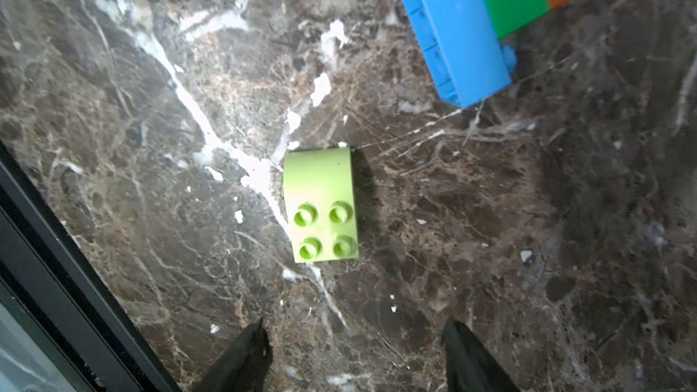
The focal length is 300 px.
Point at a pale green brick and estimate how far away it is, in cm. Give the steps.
Position in the image: (321, 209)
Edge pixels: (285, 207), (355, 201)
Size in the image = √((355 - 285)² + (207 - 201)²) = 70 px
True size ≈ 3.2 cm
Distance = focal length · true size / size in the image = 300 · 3.2 / 70 = 13.7 cm
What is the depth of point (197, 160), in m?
0.152
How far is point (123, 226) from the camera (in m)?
0.162
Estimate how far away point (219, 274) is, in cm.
17.0
